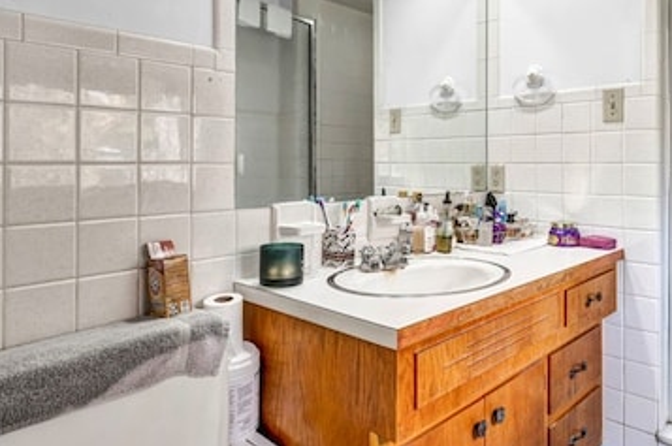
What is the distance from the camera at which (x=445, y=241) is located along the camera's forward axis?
1.64 metres

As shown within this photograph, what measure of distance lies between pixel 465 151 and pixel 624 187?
0.62 metres

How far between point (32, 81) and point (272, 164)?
0.54 meters

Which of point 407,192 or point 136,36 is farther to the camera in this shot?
point 407,192

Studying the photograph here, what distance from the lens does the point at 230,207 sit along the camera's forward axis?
132 centimetres

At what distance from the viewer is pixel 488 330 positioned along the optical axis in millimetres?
1098

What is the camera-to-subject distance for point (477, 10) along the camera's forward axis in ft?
6.30

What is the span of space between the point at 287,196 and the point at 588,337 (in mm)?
1040

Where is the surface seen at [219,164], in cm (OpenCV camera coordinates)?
(-27, -15, 129)

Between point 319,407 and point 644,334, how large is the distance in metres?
1.15

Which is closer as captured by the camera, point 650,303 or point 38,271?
point 38,271

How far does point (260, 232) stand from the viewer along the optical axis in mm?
1377

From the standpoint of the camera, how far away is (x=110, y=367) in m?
0.99

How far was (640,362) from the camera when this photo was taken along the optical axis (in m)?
1.57

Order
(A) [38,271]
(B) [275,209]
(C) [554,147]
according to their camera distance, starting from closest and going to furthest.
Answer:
(A) [38,271] < (B) [275,209] < (C) [554,147]

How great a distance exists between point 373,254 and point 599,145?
90 cm

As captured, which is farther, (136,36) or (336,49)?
(336,49)

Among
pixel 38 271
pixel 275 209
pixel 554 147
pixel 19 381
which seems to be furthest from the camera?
pixel 554 147

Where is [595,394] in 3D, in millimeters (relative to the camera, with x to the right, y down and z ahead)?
(872, 575, 1584)

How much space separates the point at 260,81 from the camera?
1389 mm

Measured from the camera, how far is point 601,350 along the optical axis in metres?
1.63

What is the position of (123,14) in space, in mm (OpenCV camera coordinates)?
(-429, -442, 1138)

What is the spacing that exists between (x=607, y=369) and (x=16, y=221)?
1721 mm
